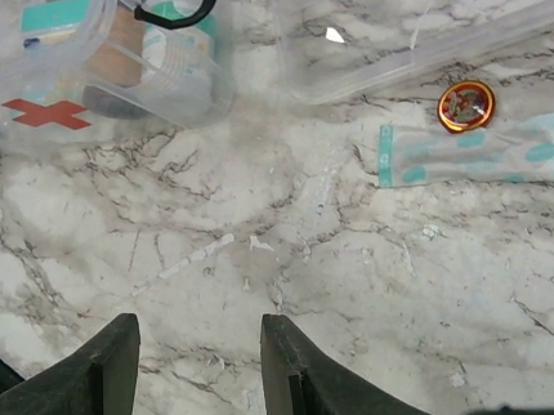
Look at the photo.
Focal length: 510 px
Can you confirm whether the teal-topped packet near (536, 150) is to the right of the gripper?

Yep

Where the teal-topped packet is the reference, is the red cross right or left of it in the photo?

Left

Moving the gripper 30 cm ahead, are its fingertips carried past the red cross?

Yep

